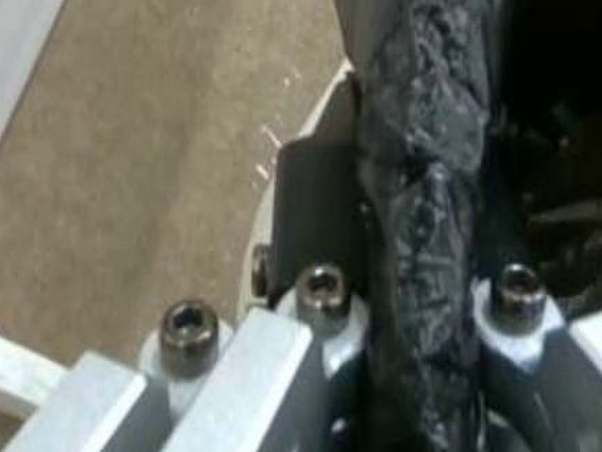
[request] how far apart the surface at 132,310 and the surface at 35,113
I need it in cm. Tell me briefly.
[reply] Between the surface at 132,310 and the surface at 35,113, the distance is 15.7 centimeters.
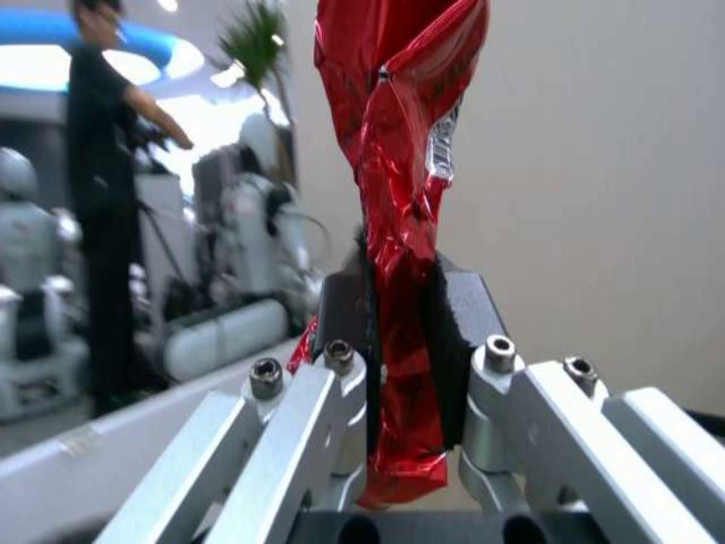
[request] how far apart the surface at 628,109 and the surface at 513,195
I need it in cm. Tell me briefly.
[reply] Between the surface at 628,109 and the surface at 513,195, the distance is 45.9 centimeters.
